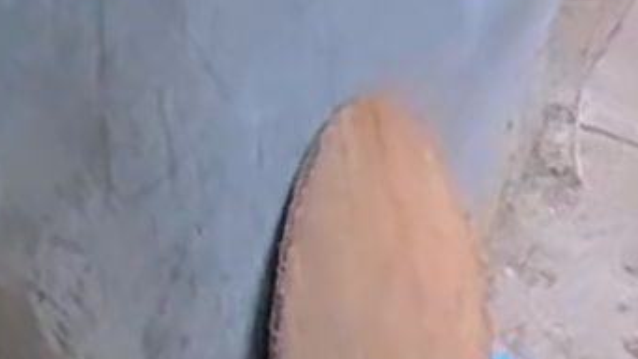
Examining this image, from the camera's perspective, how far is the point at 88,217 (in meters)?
0.75

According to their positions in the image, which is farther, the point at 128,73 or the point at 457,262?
the point at 457,262

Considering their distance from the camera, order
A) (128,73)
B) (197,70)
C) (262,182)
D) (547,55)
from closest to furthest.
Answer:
(128,73)
(197,70)
(262,182)
(547,55)

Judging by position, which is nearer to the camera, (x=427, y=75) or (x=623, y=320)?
(x=427, y=75)

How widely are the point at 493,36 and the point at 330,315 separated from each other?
27.54 inches

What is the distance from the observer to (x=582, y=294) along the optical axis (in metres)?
1.72

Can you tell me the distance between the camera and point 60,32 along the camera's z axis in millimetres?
694

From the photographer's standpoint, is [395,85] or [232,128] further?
[395,85]

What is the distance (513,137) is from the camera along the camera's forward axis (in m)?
2.00

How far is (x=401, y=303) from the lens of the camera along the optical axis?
125.6 cm

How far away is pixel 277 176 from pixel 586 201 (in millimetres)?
1009

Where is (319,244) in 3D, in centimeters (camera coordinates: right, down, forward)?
(0.0, 6.0, 106.7)

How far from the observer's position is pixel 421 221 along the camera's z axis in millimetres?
1311

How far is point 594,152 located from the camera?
6.724ft

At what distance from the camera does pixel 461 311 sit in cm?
138.3

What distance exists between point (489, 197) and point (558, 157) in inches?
7.84

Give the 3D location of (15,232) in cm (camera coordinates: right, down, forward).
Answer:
(-17.9, 3.1, 67.4)

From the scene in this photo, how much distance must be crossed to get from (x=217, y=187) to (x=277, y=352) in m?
0.17

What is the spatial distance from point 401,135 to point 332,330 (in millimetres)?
271

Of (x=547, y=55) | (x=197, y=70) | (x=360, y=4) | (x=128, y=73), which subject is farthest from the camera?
(x=547, y=55)

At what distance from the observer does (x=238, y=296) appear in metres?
0.97

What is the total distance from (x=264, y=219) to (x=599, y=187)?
1.07m

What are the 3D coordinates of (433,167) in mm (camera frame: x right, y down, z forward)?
(130, -13, 1337)
